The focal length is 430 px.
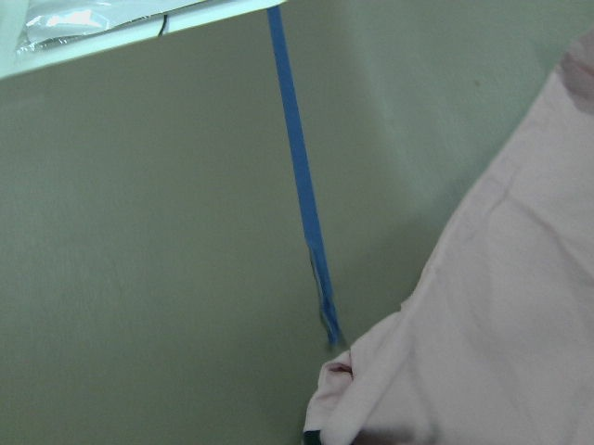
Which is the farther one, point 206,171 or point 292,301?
point 206,171

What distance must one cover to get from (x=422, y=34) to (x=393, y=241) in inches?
6.56

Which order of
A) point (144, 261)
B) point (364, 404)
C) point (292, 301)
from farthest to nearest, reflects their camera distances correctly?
1. point (144, 261)
2. point (292, 301)
3. point (364, 404)

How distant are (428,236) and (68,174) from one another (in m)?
0.266

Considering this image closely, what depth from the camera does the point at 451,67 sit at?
29.4cm

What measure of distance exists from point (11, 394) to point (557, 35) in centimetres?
41.4

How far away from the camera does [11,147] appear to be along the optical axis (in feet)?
1.175

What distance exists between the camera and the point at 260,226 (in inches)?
10.58

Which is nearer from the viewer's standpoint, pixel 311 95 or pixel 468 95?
pixel 468 95

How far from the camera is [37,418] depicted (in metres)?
0.245

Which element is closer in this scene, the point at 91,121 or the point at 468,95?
the point at 468,95

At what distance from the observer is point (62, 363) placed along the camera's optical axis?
0.257 m

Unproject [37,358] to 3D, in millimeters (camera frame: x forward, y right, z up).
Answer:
(262, -159, -81)

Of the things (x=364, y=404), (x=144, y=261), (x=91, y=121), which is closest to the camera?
(x=364, y=404)

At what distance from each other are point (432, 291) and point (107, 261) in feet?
0.670

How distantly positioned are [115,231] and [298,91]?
0.532 ft

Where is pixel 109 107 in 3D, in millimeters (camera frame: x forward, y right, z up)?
(356, -155, 97)

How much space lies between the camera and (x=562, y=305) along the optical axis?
212mm

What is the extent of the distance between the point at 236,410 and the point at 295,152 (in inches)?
6.37

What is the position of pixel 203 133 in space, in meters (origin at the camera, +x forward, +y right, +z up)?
(0.316, -0.068, 0.067)

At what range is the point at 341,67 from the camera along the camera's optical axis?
316mm

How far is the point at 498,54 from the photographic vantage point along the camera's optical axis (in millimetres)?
290

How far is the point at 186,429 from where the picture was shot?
22.4cm
